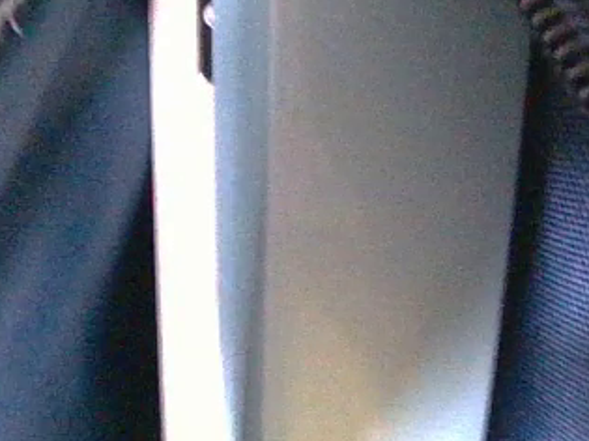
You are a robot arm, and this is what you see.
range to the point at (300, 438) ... 95 mm
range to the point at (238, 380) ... 93 mm
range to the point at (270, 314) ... 90 mm
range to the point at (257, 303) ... 90 mm
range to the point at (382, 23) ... 87 mm
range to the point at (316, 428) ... 95 mm
